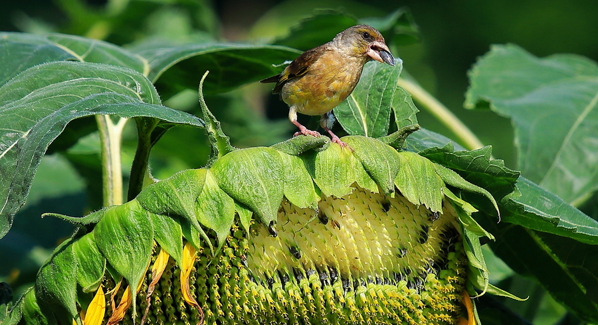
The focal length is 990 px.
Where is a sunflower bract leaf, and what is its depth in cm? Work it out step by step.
Position in the image: (127, 241)
Edges: (121, 205), (135, 314)
Apparent size = √((135 − 121)² + (314 − 205)²) = 110 px
Actual size ≈ 6.5 cm
Depth = focal length × actual size / apparent size = 990 × 6.5 / 110 = 58.5 cm
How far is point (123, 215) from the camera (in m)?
0.59
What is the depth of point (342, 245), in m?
0.63
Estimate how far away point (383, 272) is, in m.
0.64
